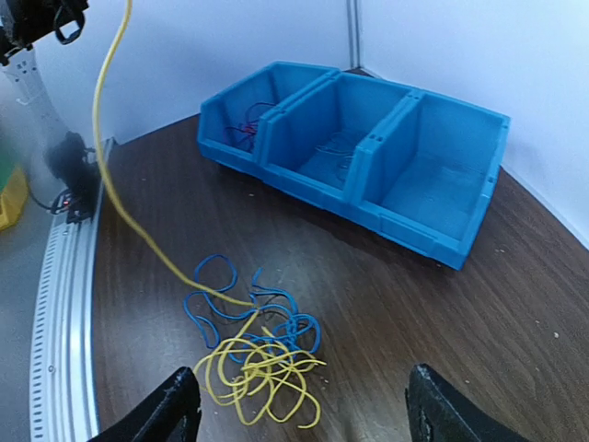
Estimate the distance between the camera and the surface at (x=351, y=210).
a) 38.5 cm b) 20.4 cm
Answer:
a)
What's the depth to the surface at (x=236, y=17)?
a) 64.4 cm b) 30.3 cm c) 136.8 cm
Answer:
a)
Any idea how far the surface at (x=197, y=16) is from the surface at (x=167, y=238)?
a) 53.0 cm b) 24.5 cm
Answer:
a)
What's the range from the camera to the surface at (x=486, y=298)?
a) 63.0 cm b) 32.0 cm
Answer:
b)
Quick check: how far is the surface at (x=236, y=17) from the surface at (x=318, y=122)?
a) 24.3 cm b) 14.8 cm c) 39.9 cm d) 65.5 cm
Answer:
c)
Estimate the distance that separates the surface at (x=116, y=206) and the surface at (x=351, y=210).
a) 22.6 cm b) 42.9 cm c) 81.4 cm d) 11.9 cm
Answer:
b)
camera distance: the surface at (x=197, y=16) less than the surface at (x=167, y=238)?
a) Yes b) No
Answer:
b)
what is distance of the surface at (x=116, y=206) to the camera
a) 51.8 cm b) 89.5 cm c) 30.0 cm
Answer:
a)
